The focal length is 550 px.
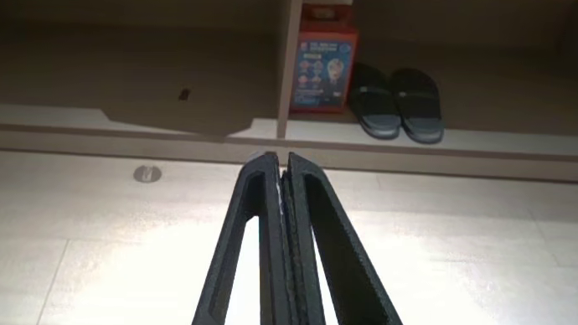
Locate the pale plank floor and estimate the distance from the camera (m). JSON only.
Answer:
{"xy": [46, 322], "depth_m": 0.831}

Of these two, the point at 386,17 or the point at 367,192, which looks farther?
the point at 386,17

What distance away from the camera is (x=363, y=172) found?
122.4cm

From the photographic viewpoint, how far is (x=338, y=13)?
1.216 m

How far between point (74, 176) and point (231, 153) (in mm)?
338

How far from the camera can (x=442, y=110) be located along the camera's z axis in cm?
131.5

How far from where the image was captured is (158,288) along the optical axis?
912mm

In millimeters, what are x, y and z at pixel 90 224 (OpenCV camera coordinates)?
(-384, 119, 1008)

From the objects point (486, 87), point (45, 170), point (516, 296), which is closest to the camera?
point (516, 296)

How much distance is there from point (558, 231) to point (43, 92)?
1143 mm

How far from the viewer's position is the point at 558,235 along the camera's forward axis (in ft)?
3.726

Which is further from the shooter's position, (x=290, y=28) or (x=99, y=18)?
(x=99, y=18)

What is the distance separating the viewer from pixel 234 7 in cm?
148.8

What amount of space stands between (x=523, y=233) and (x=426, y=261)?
9.16 inches

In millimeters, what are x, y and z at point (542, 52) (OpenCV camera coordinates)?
(682, -298, 1574)

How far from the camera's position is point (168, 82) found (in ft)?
4.221

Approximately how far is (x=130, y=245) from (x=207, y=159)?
0.283 metres

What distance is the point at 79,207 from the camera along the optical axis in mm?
1040
